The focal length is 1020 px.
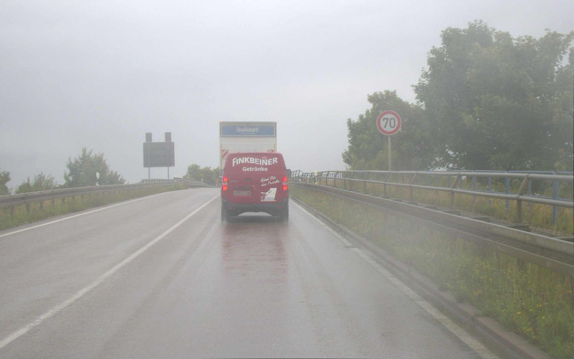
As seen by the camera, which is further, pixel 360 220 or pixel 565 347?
pixel 360 220

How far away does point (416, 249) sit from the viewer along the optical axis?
15304 millimetres

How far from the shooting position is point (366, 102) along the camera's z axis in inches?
966

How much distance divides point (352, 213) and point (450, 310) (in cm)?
1392

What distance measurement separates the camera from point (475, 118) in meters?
34.3

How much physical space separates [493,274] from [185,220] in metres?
17.3

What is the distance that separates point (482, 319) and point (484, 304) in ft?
2.28

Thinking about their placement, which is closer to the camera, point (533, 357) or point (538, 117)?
point (533, 357)

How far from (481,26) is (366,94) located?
19.8 meters

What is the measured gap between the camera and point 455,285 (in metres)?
11.6

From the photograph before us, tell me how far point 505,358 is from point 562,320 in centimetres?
79

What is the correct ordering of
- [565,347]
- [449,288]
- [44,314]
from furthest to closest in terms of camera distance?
1. [449,288]
2. [44,314]
3. [565,347]

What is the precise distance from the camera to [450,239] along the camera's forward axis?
16084 millimetres

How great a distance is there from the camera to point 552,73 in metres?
32.1

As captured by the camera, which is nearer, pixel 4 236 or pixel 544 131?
pixel 4 236

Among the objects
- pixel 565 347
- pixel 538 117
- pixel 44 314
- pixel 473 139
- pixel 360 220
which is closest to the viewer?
pixel 565 347

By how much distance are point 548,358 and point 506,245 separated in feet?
12.9

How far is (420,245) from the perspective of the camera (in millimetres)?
15981

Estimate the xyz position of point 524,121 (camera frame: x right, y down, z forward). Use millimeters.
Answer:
(7510, -1705, 32145)

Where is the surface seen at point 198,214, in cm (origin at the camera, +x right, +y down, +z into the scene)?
(-267, 118, 3136)

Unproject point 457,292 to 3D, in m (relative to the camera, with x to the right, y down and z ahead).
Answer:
(1.94, 1.30, 11.53)

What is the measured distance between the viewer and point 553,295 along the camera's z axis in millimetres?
10424

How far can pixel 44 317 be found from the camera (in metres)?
10.3
